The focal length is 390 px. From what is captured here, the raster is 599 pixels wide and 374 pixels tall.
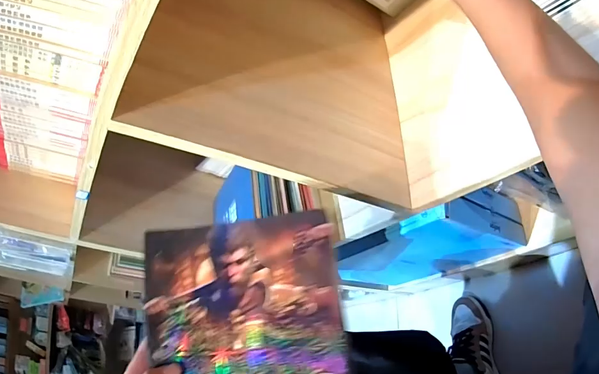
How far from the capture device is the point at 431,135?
18.93 inches

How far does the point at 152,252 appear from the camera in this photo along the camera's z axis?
35.4 cm

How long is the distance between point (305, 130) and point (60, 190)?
0.472 metres

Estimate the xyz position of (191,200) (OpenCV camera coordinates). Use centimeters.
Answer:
(-21.5, 2.4, 76.2)

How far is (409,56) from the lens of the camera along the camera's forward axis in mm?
551

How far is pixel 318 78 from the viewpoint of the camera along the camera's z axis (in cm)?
48.5

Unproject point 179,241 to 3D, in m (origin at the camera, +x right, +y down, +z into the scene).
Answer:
(-0.115, 0.051, 0.360)

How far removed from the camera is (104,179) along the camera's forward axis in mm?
637

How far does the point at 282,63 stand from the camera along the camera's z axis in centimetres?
46.0

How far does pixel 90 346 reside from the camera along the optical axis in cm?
151.1

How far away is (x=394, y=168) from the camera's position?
0.499 meters

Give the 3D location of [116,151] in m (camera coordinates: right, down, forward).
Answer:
(-0.329, -0.068, 0.652)

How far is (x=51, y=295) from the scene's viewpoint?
3.705 ft

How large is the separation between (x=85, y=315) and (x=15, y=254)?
107.0 cm

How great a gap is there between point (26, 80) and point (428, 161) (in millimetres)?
506

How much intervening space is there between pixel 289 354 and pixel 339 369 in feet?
0.141
